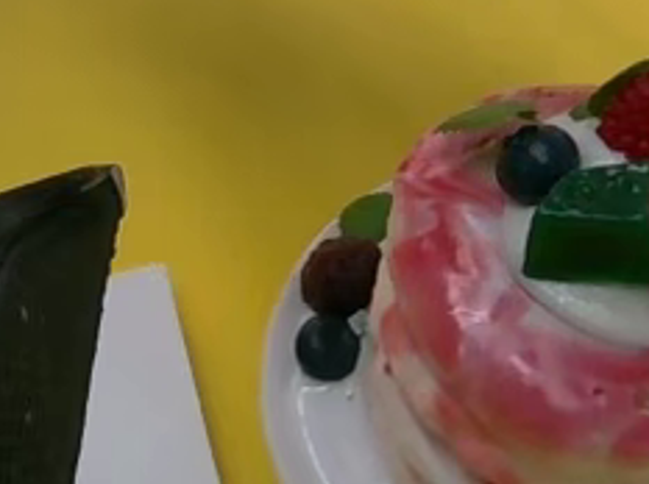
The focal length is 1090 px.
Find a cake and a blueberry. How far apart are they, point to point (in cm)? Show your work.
Cake: at (597, 285), depth ≈ 17.6 cm
Blueberry: at (536, 159), depth ≈ 18.5 cm
Offset across the image ≈ 2.2 cm
Depth offset = 18.5 - 17.6 = 0.9 cm
Distance = √(offset across the image² + depth offset²) = √(2.2² + 0.9²) = 2.4 cm
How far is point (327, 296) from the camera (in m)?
0.234
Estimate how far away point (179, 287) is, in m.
0.255
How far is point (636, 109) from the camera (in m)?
0.188
